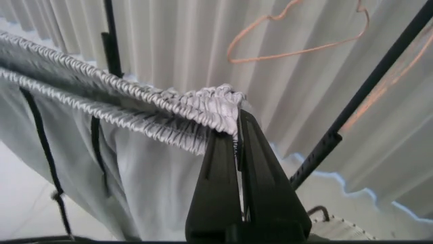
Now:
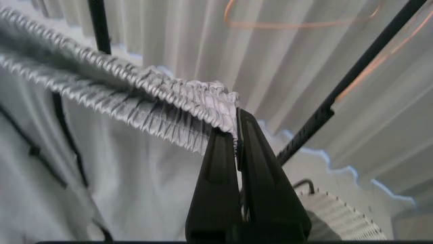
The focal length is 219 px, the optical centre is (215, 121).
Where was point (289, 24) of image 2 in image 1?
[292, 51]
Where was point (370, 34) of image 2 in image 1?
[372, 56]
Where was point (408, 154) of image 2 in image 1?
[427, 174]
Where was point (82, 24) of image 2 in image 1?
[97, 59]
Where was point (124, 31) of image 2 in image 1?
[136, 63]
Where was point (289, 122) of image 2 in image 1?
[299, 144]
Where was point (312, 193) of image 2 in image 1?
[327, 220]
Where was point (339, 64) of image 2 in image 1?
[344, 86]
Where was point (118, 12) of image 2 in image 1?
[129, 47]
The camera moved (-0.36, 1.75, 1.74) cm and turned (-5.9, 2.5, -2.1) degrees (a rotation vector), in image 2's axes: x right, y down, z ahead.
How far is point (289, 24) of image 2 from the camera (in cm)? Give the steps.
In image 1: (292, 51)
Lens distortion: small
With the camera's turn undone = (292, 51) rotated by (5.9, -2.5, 2.1) degrees = (287, 29)
Disparity in y = 29 − 24 = 5 px, too small to triangulate
Depth by eye ≈ 100.7 cm
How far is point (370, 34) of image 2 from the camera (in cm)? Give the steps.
In image 1: (372, 56)
Lens distortion: small
With the camera's turn undone = (372, 56) rotated by (5.9, -2.5, 2.1) degrees = (366, 39)
Disparity in y = 39 − 34 = 5 px, too small to triangulate
Depth by eye ≈ 89.0 cm
